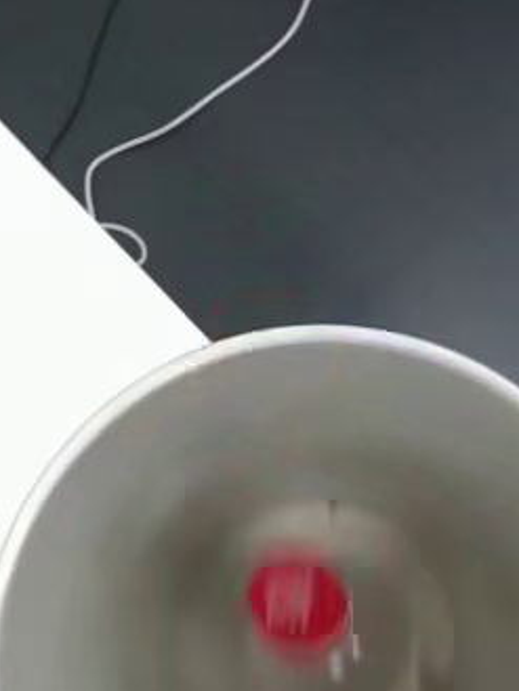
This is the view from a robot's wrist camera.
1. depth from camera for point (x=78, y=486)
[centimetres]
27.6
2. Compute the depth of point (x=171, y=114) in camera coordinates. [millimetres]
1461
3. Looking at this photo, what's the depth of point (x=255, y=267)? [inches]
53.4
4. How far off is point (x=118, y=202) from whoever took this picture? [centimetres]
141.5
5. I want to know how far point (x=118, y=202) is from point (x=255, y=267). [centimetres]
26.0
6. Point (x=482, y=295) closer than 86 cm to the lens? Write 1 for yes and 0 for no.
0
